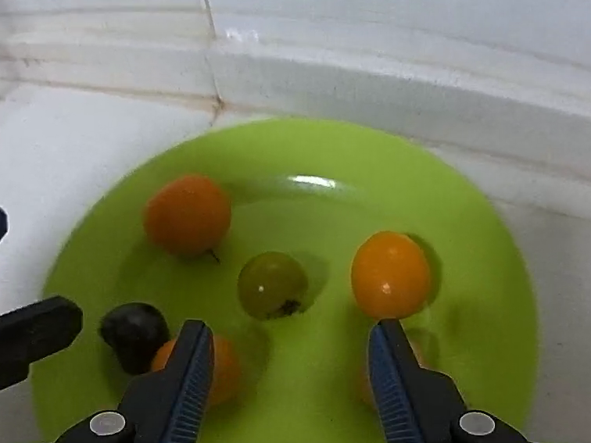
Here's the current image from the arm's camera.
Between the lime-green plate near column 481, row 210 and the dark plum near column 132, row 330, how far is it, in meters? 0.16 meters
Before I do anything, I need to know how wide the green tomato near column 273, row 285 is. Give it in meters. 0.03 meters
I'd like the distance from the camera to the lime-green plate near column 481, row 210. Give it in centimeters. 21 centimeters
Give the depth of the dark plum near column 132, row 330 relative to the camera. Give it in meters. 0.18 meters
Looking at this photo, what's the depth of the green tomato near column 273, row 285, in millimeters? 195 millimeters
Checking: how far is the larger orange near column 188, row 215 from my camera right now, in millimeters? 205 millimeters
